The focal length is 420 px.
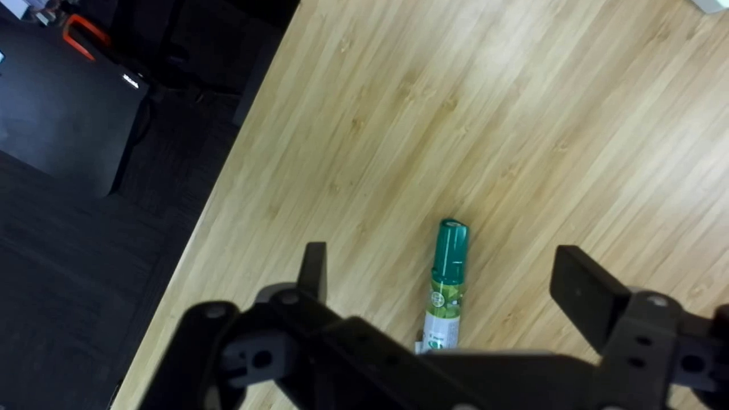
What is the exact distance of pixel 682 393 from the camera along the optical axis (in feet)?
0.879

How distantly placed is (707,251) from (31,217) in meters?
1.601

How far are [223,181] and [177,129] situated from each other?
3.330 feet

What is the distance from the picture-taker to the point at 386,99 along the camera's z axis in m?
0.237

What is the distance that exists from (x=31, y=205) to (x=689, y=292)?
5.194ft

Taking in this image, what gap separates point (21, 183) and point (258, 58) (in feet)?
2.816

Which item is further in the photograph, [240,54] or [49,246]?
[49,246]

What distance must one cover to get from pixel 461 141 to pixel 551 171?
0.176 feet

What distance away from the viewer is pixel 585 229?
24.5 cm

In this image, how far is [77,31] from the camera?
0.378 meters

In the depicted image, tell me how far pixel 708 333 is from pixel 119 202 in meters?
1.390

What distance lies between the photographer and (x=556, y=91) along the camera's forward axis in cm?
22.7

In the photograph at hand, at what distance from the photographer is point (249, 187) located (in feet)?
0.852

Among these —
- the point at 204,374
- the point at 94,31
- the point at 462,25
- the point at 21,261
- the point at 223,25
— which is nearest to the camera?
the point at 204,374

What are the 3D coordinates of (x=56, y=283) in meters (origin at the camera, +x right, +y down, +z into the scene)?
(-0.983, 0.244, 1.333)

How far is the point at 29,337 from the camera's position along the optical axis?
140.2 cm

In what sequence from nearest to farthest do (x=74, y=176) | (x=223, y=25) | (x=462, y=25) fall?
(x=462, y=25) → (x=74, y=176) → (x=223, y=25)

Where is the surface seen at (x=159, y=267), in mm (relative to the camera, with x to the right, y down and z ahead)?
(-626, 186, 1278)

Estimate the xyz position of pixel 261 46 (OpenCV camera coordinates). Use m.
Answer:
(-0.252, -0.394, 1.026)

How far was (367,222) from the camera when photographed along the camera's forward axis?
0.257 m

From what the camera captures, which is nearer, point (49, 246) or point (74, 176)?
point (74, 176)

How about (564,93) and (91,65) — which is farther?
(91,65)

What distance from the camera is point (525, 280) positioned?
257 mm
